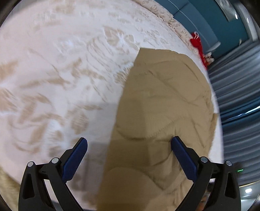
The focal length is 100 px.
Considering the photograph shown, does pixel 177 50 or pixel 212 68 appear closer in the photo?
pixel 177 50

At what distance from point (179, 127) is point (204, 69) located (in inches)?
63.22

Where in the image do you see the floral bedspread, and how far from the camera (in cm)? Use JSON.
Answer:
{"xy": [53, 72], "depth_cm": 13.1}

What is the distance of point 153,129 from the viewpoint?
105mm

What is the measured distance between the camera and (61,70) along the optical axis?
0.462ft

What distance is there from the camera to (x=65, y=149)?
0.354 feet

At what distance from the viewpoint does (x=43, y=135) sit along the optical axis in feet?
0.318

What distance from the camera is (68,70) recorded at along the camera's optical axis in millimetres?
149

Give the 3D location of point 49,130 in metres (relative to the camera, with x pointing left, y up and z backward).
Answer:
(0.108, -0.032, -0.103)

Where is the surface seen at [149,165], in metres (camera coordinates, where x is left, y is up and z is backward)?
(-0.019, -0.059, -0.088)

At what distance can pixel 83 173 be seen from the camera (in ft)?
0.359

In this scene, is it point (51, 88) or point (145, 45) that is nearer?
point (51, 88)

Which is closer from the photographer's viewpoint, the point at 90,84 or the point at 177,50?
the point at 90,84

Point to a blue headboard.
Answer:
[195,19]

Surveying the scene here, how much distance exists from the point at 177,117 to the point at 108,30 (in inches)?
12.06

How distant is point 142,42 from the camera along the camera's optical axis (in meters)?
0.332

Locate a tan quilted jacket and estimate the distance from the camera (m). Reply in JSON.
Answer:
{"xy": [164, 114], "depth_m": 0.114}

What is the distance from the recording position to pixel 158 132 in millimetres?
104

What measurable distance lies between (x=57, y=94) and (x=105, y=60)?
0.403ft

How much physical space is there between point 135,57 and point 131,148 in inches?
9.42
